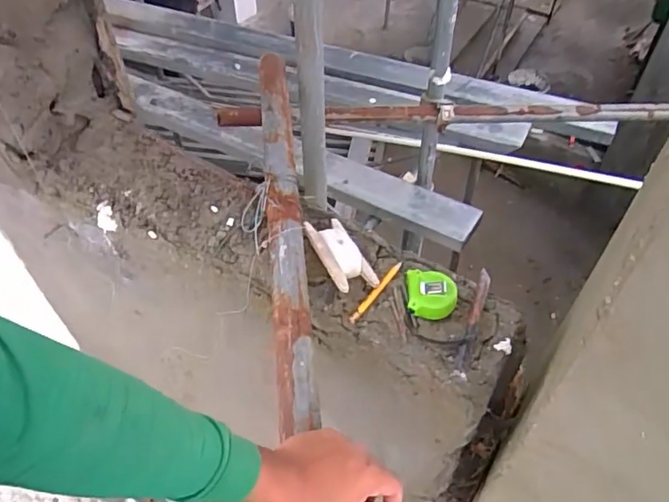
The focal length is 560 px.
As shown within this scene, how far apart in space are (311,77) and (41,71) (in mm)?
432

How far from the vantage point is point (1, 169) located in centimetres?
97.0

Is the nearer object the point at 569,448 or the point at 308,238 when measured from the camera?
the point at 569,448

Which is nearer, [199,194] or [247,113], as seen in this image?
[199,194]

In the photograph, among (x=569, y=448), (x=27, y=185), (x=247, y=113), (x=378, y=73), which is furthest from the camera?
(x=378, y=73)

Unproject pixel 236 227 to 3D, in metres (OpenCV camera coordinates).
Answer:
(-0.147, -0.035, 0.844)

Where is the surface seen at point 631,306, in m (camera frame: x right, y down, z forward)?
(0.232, 0.043, 0.435)

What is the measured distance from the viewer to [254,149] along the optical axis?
1890 mm

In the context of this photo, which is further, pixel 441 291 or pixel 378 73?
pixel 378 73

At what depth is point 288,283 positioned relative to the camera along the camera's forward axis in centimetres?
72.4

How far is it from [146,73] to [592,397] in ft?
7.695

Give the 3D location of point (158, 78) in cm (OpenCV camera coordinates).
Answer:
(-74.3, -72.9, 239.3)

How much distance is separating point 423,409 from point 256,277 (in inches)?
11.52

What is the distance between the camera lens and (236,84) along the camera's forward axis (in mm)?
2145

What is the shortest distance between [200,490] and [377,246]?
45.1cm

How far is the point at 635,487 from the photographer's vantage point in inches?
22.97

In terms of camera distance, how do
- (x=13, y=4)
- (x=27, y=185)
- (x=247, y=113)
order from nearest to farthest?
1. (x=13, y=4)
2. (x=27, y=185)
3. (x=247, y=113)

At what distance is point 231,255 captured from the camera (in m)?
0.819

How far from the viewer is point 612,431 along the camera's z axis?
0.544 metres

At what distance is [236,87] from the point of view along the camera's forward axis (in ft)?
6.974

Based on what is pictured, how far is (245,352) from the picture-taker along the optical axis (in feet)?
3.314

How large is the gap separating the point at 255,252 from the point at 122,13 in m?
2.079

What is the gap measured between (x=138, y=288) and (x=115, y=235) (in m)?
0.224
